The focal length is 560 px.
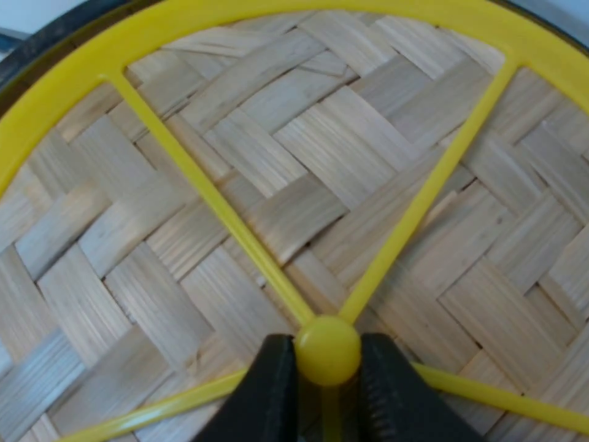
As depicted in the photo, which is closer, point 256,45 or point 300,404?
point 300,404

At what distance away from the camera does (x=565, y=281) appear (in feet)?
0.413

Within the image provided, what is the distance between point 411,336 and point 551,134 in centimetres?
6.3

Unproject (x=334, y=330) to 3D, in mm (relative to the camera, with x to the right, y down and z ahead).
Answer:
(8, 21, 106)

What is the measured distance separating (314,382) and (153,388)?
0.122ft

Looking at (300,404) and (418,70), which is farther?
(418,70)

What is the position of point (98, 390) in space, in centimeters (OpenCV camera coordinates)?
(-4.2, 3.7, 12.1)

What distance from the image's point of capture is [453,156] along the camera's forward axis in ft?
0.442

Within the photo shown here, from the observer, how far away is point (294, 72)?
0.147m

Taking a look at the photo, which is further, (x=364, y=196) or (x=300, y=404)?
(x=364, y=196)

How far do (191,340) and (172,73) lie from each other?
7.2cm

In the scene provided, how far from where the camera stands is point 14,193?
0.142 metres

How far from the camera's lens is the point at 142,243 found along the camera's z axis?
0.429ft

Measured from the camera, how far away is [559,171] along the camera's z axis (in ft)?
0.441

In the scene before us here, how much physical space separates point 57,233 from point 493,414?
0.108 m

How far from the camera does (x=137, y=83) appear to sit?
150 mm

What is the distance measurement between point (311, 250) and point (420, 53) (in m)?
0.061

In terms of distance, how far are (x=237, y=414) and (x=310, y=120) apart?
3.17 inches

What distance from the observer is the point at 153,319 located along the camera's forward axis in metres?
0.125

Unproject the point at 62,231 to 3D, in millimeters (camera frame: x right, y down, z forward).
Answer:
(-56, 3, 136)

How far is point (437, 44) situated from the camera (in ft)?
0.482
